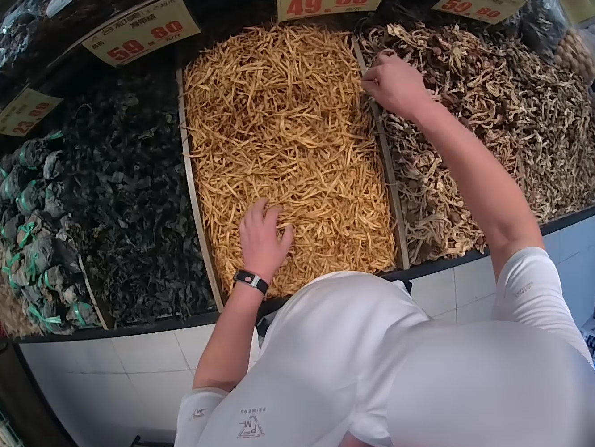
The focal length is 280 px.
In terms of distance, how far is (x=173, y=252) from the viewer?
1.885ft

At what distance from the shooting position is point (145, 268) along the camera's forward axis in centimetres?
61.0

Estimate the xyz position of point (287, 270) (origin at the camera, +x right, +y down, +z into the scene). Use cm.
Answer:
(-2.2, 10.1, 59.6)

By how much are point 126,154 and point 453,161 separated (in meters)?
0.60

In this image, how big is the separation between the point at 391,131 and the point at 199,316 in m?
0.61

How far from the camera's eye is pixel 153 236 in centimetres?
54.0

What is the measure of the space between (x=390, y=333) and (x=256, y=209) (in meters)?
0.34

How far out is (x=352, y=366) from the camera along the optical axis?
249mm

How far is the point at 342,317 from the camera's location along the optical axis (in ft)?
1.09

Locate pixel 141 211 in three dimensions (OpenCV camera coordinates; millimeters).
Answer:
(-330, -31, 510)

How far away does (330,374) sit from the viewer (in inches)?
9.68

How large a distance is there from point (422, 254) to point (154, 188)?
0.63 m

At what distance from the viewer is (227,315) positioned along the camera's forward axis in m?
0.46

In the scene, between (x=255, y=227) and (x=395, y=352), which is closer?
(x=395, y=352)

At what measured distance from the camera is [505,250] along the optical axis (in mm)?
276

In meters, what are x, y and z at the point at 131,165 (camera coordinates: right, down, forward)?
(-0.348, -0.126, 0.491)

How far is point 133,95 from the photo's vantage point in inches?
18.78

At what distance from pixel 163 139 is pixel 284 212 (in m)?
0.32

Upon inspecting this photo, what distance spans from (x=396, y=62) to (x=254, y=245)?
16.58 inches
